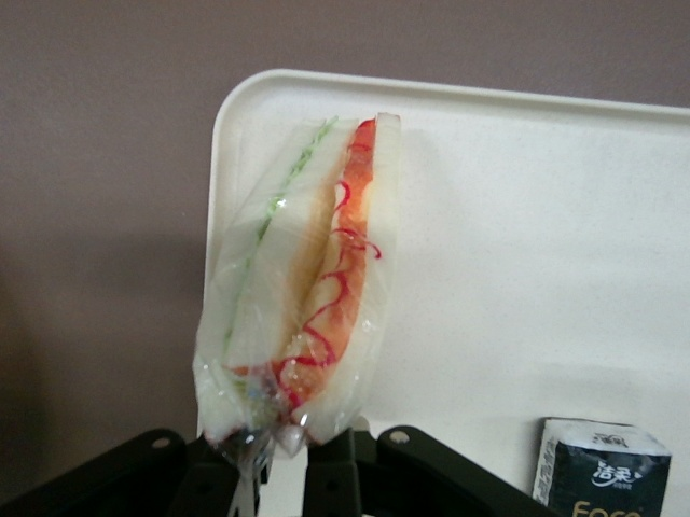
Q: Along the viewing direction, how far away is the cream tray located at (x=518, y=269) in cm?
A: 21.7cm.
Q: Say whether the small black pack located at (x=604, y=467) sits closer to the lens than the sandwich located at (x=301, y=291) does. Return a boolean.
A: False
Q: Work out how far the surface at (x=297, y=460) is from the camera's viewpoint. (Unit: cm)
A: 23.7cm.
Q: What is the direct line distance between the small black pack located at (x=604, y=467) and the sandwich located at (x=301, y=291) in cm?
A: 19.2cm.
